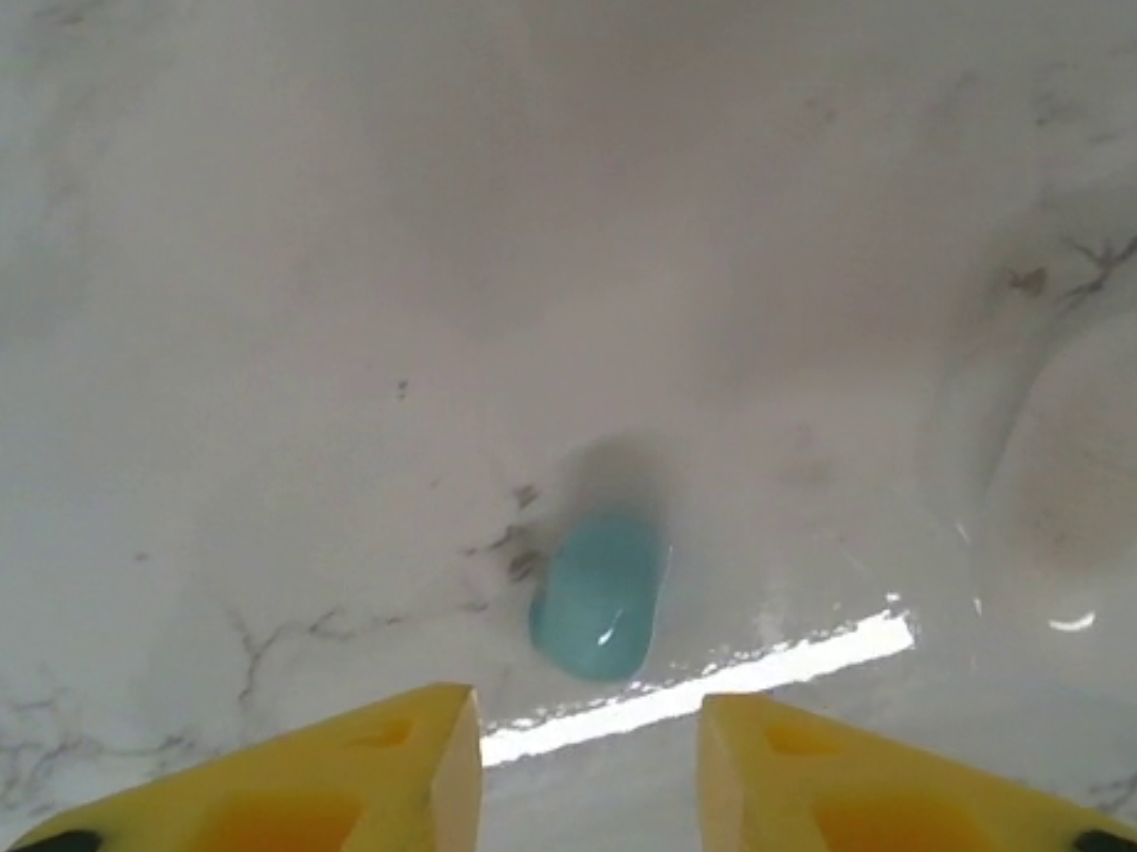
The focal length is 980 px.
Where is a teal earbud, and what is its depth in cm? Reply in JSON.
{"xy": [604, 598], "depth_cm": 11.9}
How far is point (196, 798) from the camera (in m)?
0.068
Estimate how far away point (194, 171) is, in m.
0.122
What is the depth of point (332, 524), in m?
0.137
